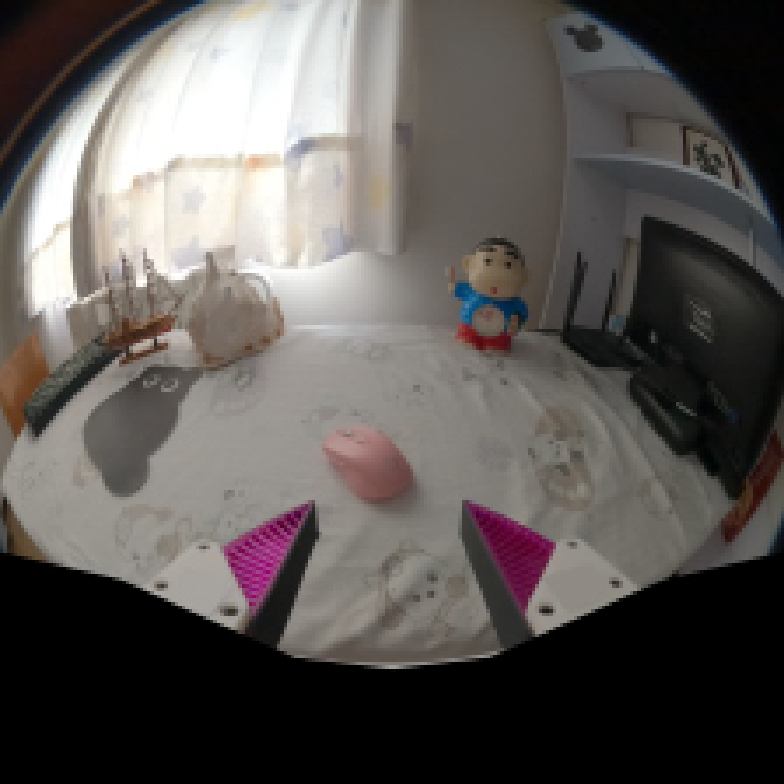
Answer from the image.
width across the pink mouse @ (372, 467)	57 millimetres.
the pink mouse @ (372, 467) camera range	291 millimetres.
